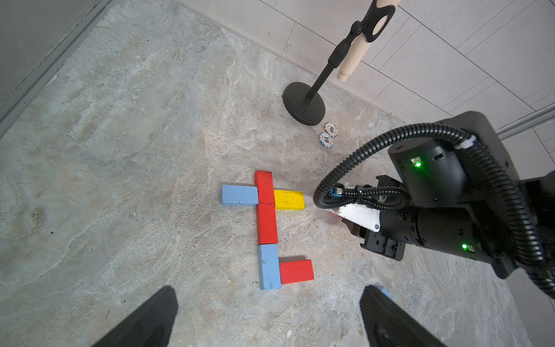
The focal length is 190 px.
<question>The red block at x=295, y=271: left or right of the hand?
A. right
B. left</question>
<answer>A</answer>
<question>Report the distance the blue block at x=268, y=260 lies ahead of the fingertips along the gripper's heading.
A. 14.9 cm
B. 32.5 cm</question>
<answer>A</answer>
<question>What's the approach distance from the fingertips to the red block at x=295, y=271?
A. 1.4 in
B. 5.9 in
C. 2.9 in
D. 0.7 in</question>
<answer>B</answer>
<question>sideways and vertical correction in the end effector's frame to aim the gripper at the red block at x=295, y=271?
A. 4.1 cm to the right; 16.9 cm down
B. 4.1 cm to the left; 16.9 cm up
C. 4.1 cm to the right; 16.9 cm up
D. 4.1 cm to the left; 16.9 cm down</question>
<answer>A</answer>
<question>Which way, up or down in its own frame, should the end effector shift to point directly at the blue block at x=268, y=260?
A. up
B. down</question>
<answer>B</answer>
